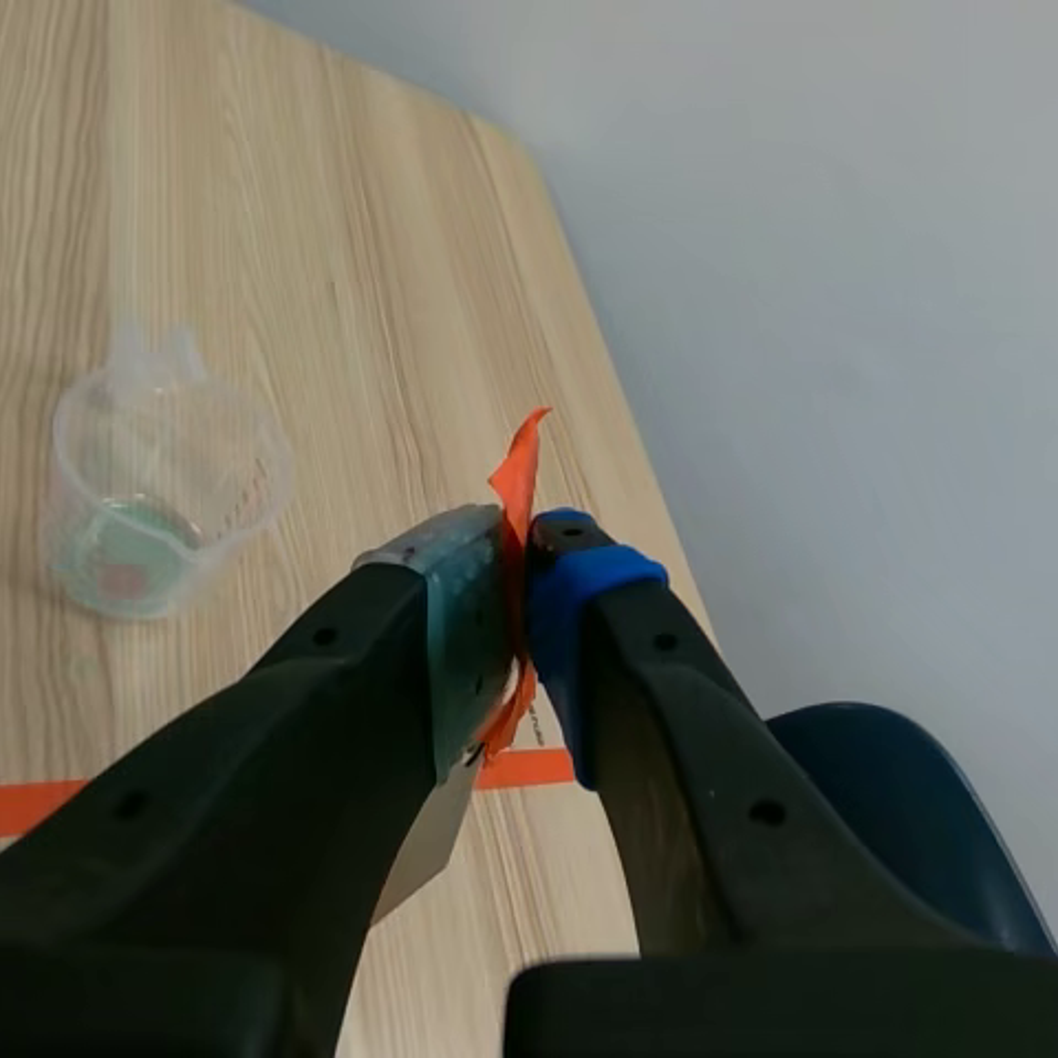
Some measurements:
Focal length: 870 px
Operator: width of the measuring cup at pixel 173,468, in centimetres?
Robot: 11 centimetres
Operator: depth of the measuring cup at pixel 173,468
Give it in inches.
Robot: 16 inches
